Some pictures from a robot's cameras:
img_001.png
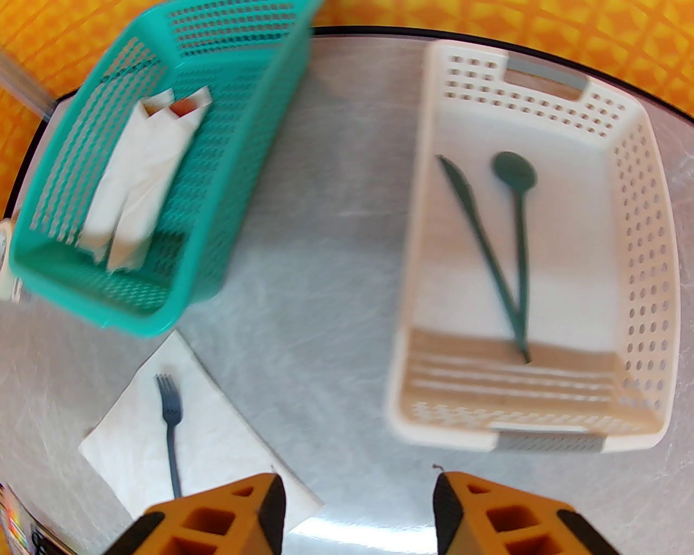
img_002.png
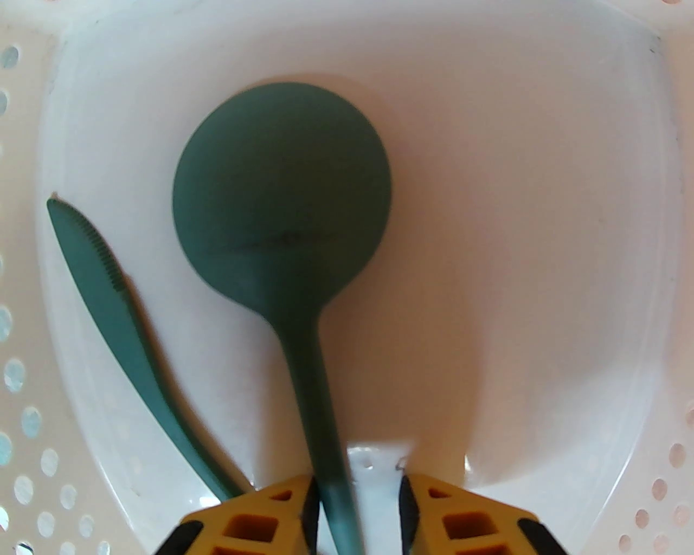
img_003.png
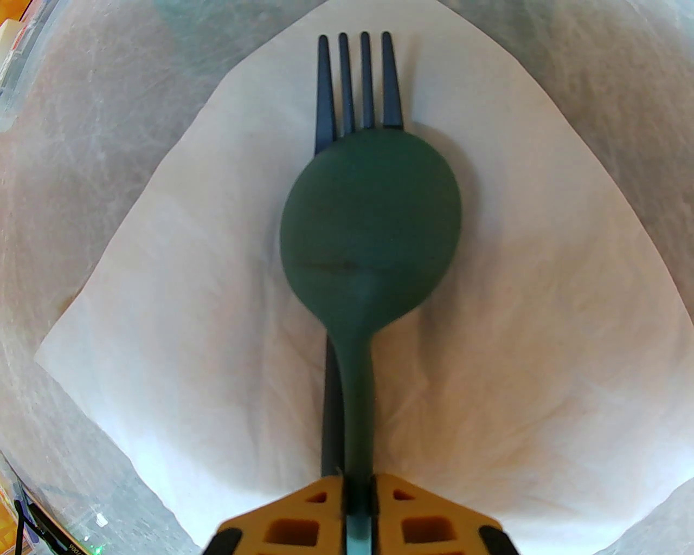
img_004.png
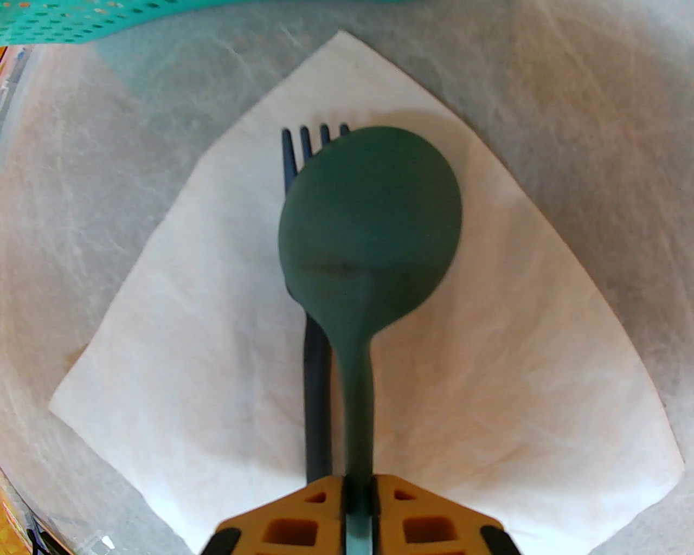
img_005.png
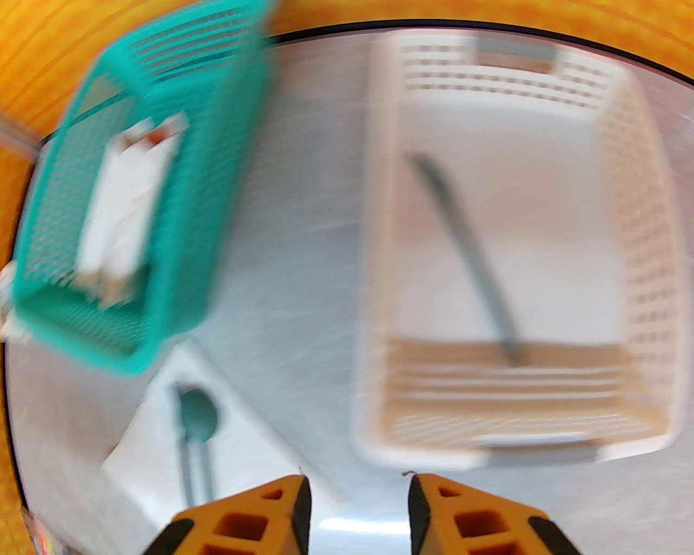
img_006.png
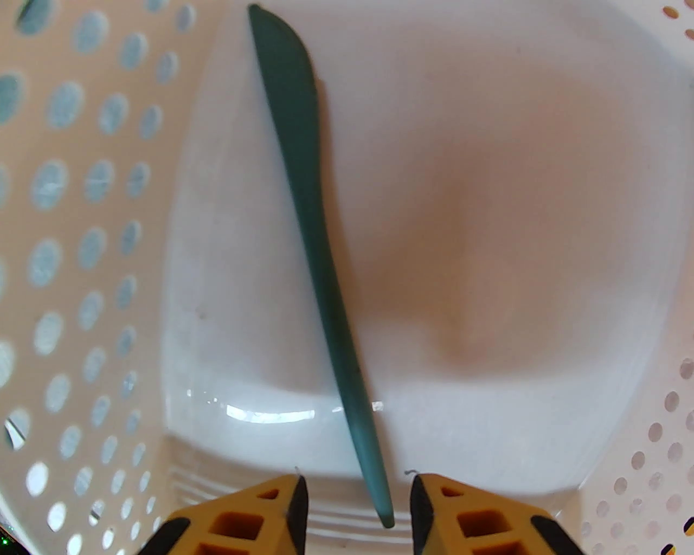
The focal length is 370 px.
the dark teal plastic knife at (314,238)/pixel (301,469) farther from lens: pixel (301,469)
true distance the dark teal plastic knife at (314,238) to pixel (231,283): 3 cm
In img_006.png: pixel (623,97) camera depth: 8 cm
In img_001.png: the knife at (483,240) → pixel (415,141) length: 11 cm
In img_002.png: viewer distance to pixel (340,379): 8 cm
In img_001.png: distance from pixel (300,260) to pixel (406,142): 14 cm
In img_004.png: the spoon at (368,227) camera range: 7 cm
